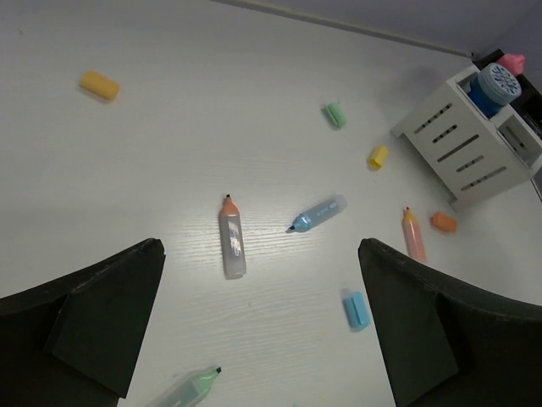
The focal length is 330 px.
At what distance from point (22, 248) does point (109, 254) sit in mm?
78

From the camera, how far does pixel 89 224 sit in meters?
0.351

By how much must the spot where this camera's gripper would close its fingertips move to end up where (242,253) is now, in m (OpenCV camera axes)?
(-0.030, 0.037, 0.243)

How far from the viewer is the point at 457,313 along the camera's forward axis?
0.072 m

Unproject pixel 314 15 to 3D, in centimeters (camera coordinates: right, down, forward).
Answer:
(8.3, -38.9, 66.5)

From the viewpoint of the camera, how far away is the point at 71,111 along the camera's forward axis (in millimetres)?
391

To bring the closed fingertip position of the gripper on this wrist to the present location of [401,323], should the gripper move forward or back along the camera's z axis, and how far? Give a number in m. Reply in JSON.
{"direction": "back", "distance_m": 0.046}

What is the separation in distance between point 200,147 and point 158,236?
0.134 meters

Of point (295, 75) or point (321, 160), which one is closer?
point (321, 160)

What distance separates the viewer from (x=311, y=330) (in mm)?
398

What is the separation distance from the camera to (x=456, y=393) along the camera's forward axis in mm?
76

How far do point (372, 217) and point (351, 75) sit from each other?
28.4 centimetres

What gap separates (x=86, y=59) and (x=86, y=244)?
0.818 feet

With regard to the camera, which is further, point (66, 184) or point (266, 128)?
point (266, 128)

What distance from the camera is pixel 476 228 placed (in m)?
0.579

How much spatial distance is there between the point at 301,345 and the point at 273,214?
16.5 cm

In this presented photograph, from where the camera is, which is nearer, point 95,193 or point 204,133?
point 95,193

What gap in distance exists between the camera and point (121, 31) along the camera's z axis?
0.463 meters

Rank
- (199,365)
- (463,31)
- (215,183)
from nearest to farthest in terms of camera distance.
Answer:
(199,365)
(215,183)
(463,31)

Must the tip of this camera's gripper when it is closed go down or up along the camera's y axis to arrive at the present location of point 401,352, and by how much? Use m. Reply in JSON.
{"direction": "down", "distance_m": 0.029}

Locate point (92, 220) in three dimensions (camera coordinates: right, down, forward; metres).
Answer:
(-0.194, 0.014, 0.354)

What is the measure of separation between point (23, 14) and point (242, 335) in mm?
481

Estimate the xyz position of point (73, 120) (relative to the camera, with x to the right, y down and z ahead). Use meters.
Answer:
(-0.236, -0.103, 0.388)

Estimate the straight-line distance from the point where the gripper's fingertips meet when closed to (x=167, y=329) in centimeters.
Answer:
24.3

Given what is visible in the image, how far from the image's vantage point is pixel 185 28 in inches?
20.03

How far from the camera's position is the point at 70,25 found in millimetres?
436

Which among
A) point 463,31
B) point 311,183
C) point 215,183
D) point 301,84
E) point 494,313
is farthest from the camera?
point 463,31
